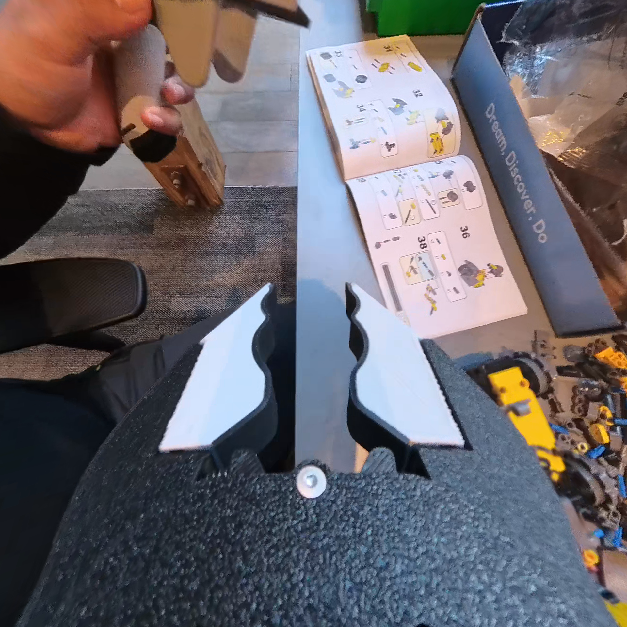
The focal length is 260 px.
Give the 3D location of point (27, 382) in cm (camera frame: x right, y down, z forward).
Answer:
(-35.8, 8.7, 32.9)

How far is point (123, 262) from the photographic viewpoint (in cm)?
29.3

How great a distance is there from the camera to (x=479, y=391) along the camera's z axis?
2.99 inches

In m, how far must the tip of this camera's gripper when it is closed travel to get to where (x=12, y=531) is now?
0.293

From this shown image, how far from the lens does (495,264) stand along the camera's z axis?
0.257m

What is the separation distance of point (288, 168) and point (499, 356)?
108.5 centimetres

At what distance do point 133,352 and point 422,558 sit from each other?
40.0 cm

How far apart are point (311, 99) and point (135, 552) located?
0.393 m

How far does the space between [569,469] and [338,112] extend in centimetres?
37.6

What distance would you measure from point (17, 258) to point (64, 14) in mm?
1358

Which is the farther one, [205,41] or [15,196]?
[15,196]

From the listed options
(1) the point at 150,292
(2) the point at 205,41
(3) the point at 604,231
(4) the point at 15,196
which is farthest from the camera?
(1) the point at 150,292

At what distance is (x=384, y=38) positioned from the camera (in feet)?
1.051

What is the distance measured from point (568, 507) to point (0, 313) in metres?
0.521

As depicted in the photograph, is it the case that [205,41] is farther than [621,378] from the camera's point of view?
No

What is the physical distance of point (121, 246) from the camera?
1.022 metres

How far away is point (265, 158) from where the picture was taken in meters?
1.092

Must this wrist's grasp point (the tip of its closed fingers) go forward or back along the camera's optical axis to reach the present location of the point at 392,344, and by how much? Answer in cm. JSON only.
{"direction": "back", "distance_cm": 5.9}

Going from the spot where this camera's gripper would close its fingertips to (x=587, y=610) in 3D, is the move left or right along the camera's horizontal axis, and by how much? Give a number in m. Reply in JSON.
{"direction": "right", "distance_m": 0.043}

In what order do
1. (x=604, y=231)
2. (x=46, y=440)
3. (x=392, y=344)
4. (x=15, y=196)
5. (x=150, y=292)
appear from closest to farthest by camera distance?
1. (x=392, y=344)
2. (x=604, y=231)
3. (x=15, y=196)
4. (x=46, y=440)
5. (x=150, y=292)

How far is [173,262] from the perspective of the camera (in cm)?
100.2

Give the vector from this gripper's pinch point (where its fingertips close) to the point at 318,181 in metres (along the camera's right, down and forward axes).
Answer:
(0.006, -0.127, 0.130)

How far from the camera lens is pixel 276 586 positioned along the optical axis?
0.039m

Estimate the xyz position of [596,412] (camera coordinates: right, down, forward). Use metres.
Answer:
(0.237, 0.083, 0.220)

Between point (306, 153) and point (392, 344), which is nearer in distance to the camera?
point (392, 344)

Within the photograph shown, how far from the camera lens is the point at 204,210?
3.437 feet

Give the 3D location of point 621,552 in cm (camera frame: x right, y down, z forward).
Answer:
(22.4, 17.4, 19.1)
